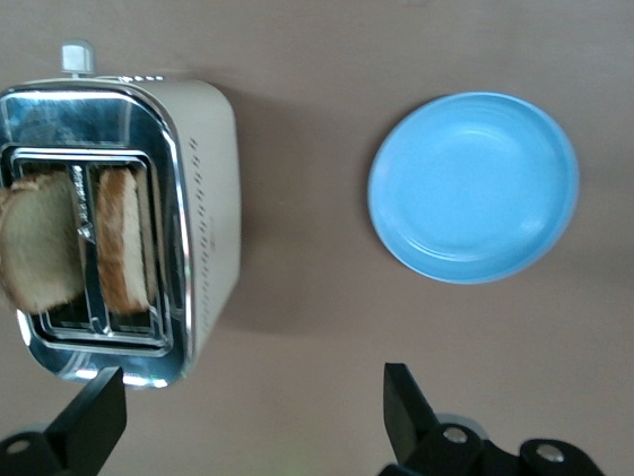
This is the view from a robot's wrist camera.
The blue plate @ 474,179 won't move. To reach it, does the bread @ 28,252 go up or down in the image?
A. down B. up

B

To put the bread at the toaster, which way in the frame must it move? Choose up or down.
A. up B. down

A

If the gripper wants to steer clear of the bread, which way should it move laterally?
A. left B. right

B

